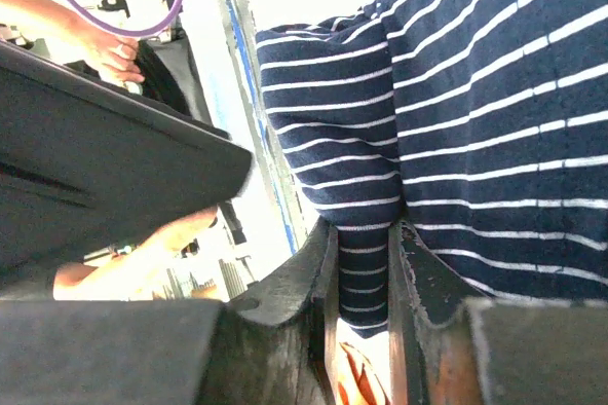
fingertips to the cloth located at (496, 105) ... 6.9 centimetres
